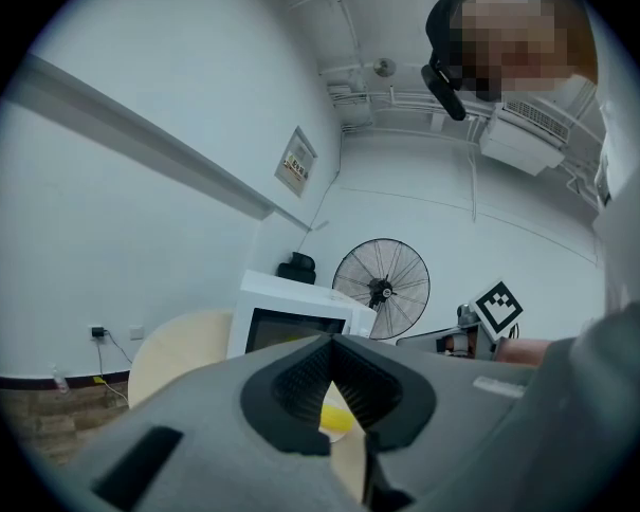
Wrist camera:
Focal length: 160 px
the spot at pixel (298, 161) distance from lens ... 1.43m
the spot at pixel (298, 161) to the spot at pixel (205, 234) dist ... 1.07m
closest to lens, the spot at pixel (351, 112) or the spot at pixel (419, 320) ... The spot at pixel (419, 320)
